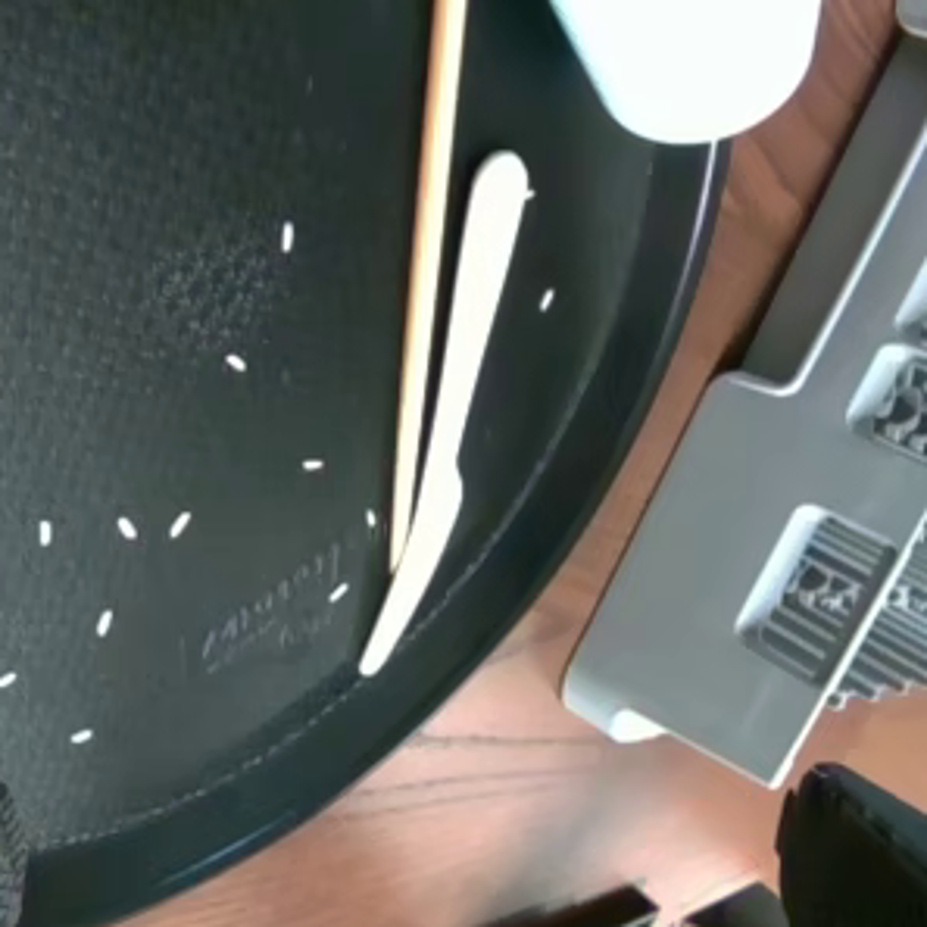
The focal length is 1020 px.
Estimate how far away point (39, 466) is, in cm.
22.9
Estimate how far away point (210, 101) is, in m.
0.218
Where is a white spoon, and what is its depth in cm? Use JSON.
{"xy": [497, 198], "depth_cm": 28.4}
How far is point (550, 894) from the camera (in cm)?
57.1
